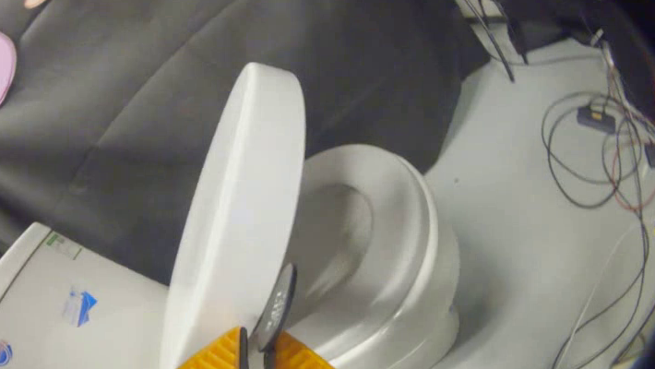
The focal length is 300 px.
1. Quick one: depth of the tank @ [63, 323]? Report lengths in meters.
0.253m.
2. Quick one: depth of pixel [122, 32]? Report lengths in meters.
0.461m.
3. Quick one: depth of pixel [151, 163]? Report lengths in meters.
0.621m.
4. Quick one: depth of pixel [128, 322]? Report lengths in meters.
0.357m.
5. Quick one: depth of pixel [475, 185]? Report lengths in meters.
0.694m.
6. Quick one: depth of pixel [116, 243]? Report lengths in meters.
0.684m.
